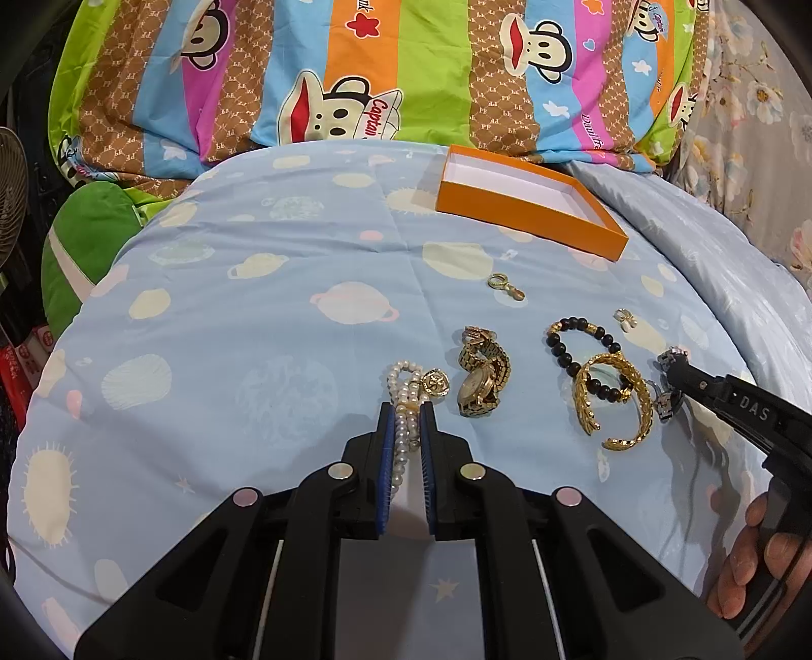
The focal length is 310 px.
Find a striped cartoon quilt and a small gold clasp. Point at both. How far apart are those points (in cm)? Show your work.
Striped cartoon quilt: pixel (354, 76), depth ≈ 41.0 cm
Small gold clasp: pixel (505, 287), depth ≈ 21.3 cm
Difference across the image ≈ 44.4 cm
Depth difference = 41.0 − 21.3 = 19.7 cm
Distance = √(difference across the image² + depth difference²) = √(44.4² + 19.7²) = 48.6 cm
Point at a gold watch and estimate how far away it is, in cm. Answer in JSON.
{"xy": [482, 373], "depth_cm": 14.5}
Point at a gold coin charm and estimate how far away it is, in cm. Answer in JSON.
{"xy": [436, 381], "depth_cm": 15.0}
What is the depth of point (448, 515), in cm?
6.3
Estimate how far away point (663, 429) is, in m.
0.141
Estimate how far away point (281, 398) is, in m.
0.136
